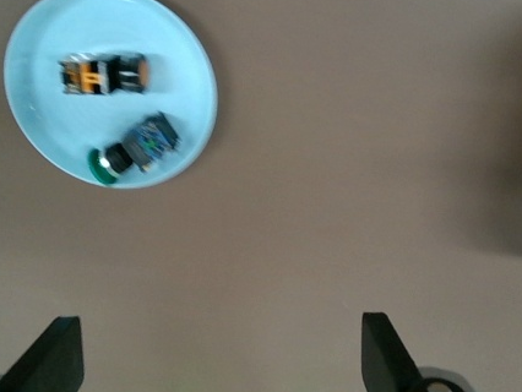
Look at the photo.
Tell me whether the blue plate @ (83,18) sits left of the fingers. Return a boolean.
=> True
How far ahead of the fingertips is the blue plate @ (83,18), measured along the gripper's pointing direction?
=> Projected onto the approach axis, the distance from the fingertips to the blue plate @ (83,18) comes to 0.258 m.
